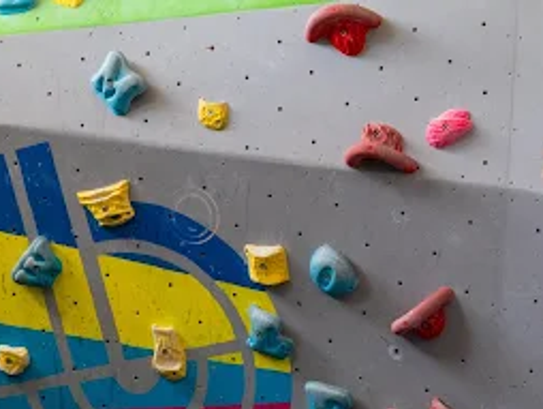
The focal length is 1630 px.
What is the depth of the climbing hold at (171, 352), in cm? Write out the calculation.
Edges: (169, 326), (169, 380)
Actual size ≈ 14.4 cm
Size in pixels = 380 − 326 = 54 px
Distance from the camera = focal length × actual size / size in pixels = 1630 × 14.4 / 54 = 434.7 cm
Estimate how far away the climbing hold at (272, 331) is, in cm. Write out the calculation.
Edges: (250, 305), (290, 357)
Actual size ≈ 16.9 cm
Size in pixels = √((290 − 250)² + (357 − 305)²) = 66 px
Distance from the camera = focal length × actual size / size in pixels = 1630 × 16.9 / 66 = 417.4 cm
